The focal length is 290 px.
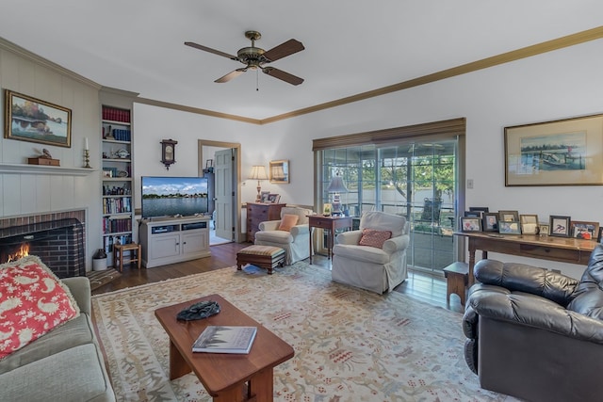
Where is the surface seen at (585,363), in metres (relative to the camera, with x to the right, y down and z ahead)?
(1.44, 0.83, 1.49)

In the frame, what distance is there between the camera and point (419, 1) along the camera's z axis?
226 cm

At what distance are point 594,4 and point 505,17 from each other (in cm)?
59

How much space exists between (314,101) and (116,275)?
12.8ft

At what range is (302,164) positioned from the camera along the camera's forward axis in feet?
18.3

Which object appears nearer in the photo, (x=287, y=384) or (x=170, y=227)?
(x=287, y=384)

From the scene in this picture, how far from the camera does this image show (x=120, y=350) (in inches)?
88.0

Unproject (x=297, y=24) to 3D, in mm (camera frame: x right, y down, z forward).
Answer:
(-37, -1549, 2578)

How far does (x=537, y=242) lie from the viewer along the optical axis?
2604 mm

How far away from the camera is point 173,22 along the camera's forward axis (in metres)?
2.57

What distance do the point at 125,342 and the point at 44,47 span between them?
3.04 metres

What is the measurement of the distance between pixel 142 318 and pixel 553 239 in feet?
12.6

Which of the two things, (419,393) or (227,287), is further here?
(227,287)

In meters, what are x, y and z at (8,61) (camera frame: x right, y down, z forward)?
(-2.95, -1.40, 2.97)

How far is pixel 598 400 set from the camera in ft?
4.81

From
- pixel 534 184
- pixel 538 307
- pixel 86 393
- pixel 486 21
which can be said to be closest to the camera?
pixel 86 393

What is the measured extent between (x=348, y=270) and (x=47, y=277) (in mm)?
2848

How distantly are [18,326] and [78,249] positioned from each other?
2.66 metres

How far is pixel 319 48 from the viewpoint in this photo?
3.04 m

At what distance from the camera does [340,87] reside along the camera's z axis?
13.9 feet

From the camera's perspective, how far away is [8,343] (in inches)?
56.6

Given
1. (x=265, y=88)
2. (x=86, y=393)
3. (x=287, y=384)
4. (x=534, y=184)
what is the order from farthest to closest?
1. (x=265, y=88)
2. (x=534, y=184)
3. (x=287, y=384)
4. (x=86, y=393)

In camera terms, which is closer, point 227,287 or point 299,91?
point 227,287
